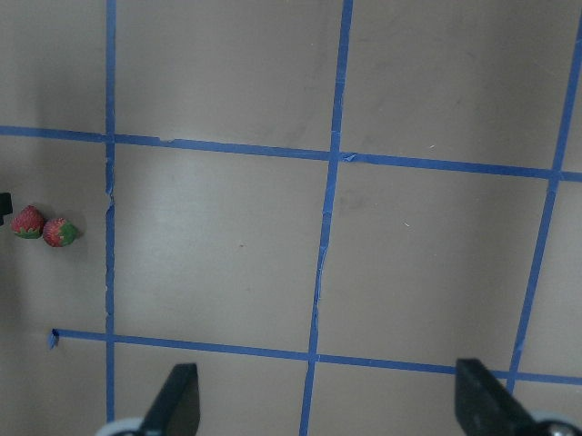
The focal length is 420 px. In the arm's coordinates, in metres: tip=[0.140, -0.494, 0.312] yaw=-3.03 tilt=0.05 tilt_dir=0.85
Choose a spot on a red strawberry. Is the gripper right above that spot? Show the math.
Red strawberry: at (27, 226)
Going straight down, the gripper lands at: (315, 232)
Error right in the image ≈ -0.312 m
Error up in the image ≈ 0.018 m
Image right, in the arm's axes = (cos(yaw), sin(yaw)) = (cos(-3.03), sin(-3.03)) = (-0.994, -0.111)
Image up, in the arm's axes = (-sin(yaw), cos(yaw)) = (0.111, -0.994)
Move = error right × image right + error up × image up = -0.312 × (-0.994, -0.111) + 0.018 × (0.111, -0.994) = (0.312, 0.017) m
New position = tip + move = (0.140, -0.494) + (0.312, 0.017) = (0.452, -0.477) m
Length of the move = √(0.312² + 0.017²) = 0.312 m
Lined up (within 0.02 m)? 0.312 ≥ 0.02, so no
